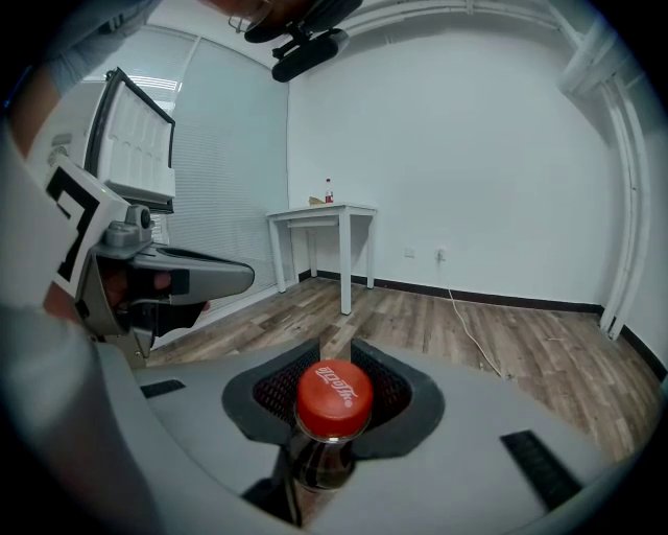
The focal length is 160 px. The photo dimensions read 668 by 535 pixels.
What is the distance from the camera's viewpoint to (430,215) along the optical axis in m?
1.153

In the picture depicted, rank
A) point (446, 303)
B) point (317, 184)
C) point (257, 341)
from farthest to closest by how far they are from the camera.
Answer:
point (317, 184) > point (446, 303) > point (257, 341)

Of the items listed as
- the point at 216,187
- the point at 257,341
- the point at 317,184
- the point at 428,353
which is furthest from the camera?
the point at 317,184

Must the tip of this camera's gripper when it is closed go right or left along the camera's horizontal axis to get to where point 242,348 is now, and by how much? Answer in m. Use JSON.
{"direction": "left", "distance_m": 0.521}

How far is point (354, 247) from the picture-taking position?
5.161ft

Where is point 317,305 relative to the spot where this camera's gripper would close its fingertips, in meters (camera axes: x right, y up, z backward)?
(-0.153, -0.319, -1.126)

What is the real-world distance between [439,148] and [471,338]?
1.372 m

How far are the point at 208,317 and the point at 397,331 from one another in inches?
51.59

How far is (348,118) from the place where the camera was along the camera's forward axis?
1255 millimetres

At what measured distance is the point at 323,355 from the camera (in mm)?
717

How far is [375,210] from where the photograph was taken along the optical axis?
1.340 metres

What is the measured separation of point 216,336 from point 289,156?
171.9 centimetres

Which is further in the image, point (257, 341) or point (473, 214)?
point (473, 214)

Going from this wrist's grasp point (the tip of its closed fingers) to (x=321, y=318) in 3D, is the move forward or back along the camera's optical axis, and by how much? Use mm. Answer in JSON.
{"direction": "forward", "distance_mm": 945}

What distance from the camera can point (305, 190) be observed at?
60.26 inches

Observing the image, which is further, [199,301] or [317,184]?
[317,184]

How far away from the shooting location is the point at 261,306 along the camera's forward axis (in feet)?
3.940

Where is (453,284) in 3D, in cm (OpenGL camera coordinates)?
(99.3, -21.7, -116.5)

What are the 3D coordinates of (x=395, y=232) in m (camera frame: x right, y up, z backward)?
(0.508, 0.239, -1.337)

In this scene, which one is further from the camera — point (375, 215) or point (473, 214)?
point (375, 215)

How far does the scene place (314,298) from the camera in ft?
4.449

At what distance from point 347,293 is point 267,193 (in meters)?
1.140

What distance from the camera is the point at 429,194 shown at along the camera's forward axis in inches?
43.96

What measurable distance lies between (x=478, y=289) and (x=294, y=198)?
1922 millimetres

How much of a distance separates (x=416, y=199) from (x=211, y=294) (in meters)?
1.417

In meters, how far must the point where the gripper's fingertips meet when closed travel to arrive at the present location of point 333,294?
1.354

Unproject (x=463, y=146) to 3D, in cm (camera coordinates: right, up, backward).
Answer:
(98.4, 87.8, -86.9)
